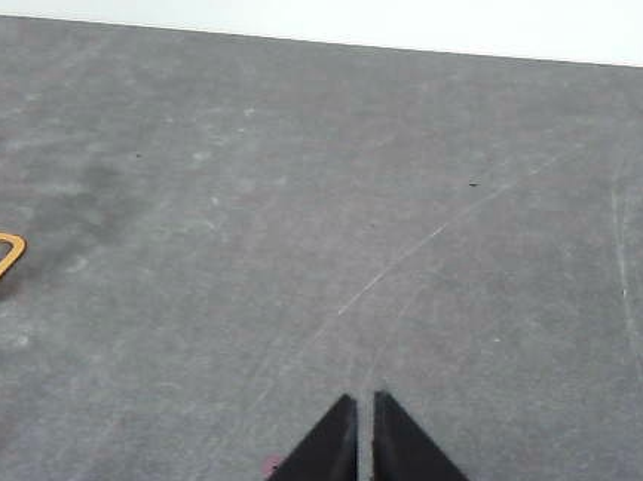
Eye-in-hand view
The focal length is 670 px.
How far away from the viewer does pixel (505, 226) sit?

Around 40.4 centimetres

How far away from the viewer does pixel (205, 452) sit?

Around 25.7 centimetres

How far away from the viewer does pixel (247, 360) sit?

Around 29.9 centimetres

